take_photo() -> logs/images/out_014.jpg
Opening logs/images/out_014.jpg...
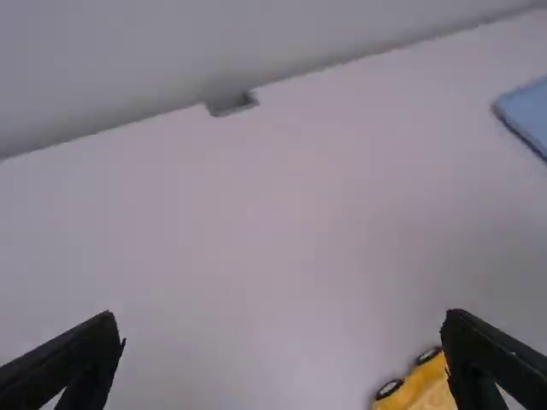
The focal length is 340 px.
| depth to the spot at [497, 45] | 23.5 inches |
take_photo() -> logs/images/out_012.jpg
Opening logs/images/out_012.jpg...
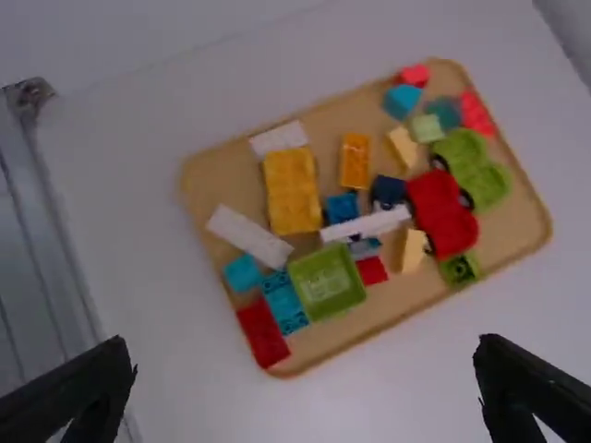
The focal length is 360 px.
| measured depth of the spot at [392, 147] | 16.3 inches |
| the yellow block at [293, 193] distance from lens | 15.4 inches |
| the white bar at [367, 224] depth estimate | 14.8 inches |
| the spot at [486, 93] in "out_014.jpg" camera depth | 20.5 inches |
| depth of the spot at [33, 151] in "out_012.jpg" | 15.5 inches |
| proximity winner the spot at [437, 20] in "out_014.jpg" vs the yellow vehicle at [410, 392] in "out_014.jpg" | The yellow vehicle at [410, 392] in "out_014.jpg" |
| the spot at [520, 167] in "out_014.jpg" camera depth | 17.6 inches |
